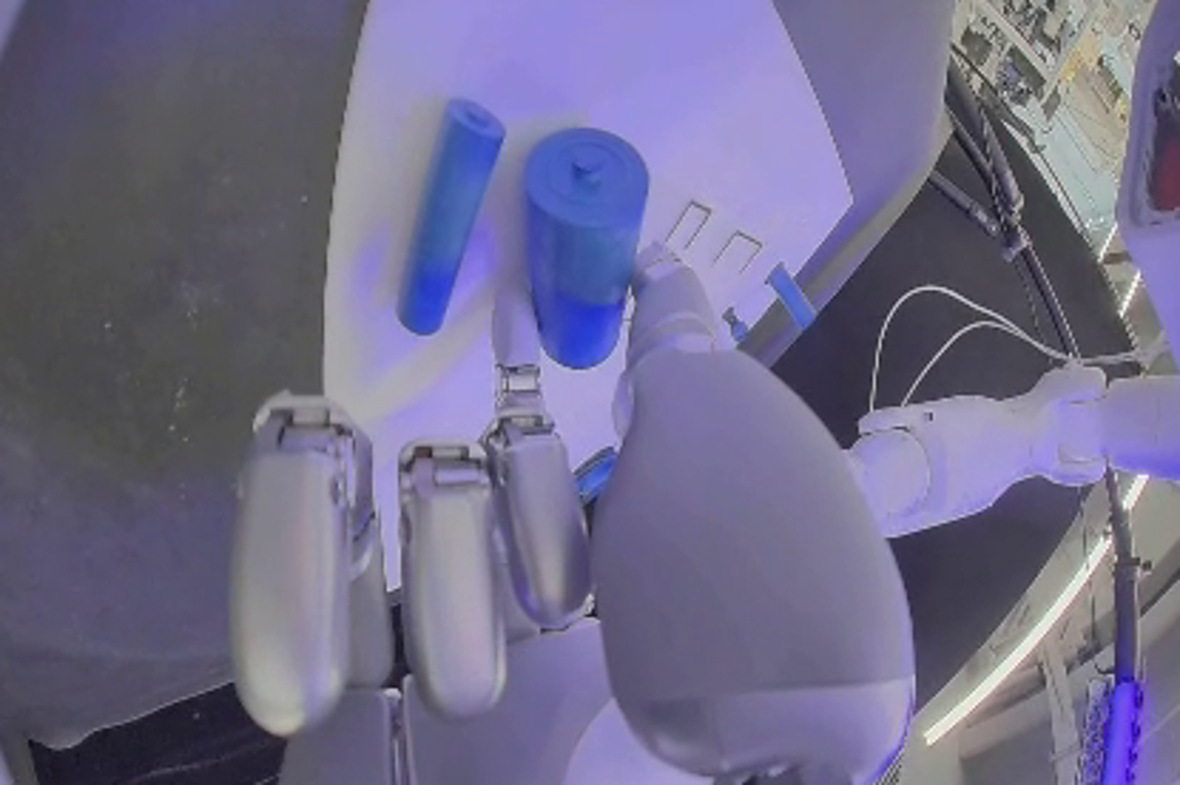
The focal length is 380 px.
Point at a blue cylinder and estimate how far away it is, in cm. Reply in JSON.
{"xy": [470, 137], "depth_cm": 7.0}
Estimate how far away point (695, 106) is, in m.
0.118
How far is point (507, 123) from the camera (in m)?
0.087
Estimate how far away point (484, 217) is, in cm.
10.5
